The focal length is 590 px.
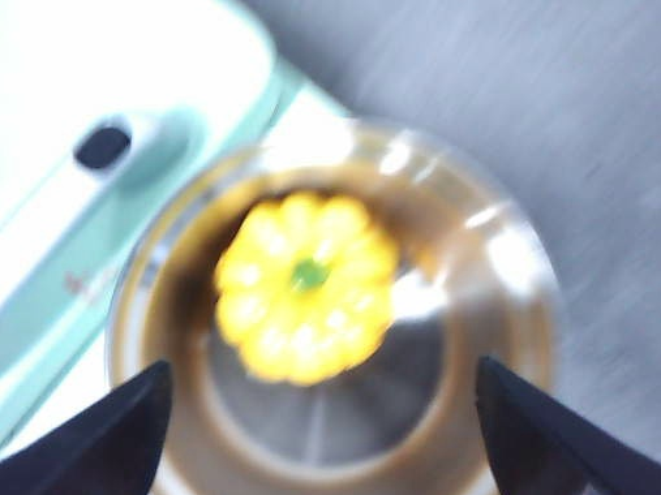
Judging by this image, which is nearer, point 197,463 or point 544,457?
point 544,457

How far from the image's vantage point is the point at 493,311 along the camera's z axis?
0.22 m

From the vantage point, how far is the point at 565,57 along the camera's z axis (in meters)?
0.37

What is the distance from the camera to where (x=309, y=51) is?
363 mm

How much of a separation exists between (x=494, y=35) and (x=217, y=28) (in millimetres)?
189

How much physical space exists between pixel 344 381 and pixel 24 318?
13.9cm

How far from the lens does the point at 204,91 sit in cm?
25.9

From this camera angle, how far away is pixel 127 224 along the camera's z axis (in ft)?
0.83

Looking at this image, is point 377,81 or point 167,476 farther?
point 377,81

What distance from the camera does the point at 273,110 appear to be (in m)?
0.28

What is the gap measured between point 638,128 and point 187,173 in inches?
10.84

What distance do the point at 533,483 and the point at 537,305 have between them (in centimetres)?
11.6

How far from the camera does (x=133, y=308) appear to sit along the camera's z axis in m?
0.21

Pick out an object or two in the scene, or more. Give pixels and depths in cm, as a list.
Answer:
- blurred pumpkin (305, 287): 23.5 cm

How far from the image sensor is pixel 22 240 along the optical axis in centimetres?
21.1

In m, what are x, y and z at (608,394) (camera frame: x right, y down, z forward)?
(0.158, 0.084, 0.341)

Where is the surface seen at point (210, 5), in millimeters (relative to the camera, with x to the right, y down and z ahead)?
(-54, -109, 264)

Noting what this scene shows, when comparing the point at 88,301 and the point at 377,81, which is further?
the point at 377,81
